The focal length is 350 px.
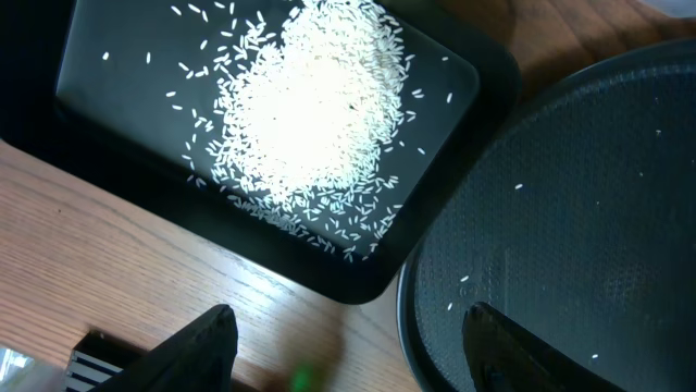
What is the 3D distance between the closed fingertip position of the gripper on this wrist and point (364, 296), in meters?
0.156

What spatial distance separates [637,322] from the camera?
0.290m

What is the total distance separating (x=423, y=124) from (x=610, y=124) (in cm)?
12.4

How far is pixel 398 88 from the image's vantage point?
0.752 feet

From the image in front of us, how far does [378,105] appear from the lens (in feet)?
0.761

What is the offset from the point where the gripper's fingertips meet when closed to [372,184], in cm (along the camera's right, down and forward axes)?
(1.7, -4.2, 15.9)

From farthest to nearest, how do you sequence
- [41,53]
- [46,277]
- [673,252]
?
[46,277], [673,252], [41,53]

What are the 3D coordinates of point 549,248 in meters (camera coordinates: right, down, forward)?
(0.152, 0.040, 0.268)

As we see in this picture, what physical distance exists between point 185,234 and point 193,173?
0.178 feet

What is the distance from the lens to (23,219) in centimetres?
27.6

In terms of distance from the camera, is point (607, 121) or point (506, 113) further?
point (607, 121)

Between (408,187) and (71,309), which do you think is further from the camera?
(71,309)

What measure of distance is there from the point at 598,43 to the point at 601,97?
34 mm

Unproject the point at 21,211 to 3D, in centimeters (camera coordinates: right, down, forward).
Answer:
(-25.8, 1.2, 27.4)

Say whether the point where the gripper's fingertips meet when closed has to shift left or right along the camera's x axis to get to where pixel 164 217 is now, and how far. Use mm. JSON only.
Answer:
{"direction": "left", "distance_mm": 118}

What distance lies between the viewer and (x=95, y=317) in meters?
0.309

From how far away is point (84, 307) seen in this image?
0.305m

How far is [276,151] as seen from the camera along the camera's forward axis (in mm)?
247

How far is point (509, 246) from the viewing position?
0.268 m

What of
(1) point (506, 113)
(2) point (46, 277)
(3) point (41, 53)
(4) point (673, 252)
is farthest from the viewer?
(2) point (46, 277)

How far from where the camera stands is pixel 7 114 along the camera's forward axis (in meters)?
0.214

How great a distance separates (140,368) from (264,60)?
20.2cm

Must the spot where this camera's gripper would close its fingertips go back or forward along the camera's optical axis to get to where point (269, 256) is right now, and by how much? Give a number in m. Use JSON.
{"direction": "forward", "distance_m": 0.151}

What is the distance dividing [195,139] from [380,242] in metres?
0.152

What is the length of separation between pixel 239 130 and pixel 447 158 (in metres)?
0.143

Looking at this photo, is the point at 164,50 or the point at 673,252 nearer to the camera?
the point at 164,50

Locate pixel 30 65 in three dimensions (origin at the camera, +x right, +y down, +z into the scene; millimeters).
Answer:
(-198, -81, 217)
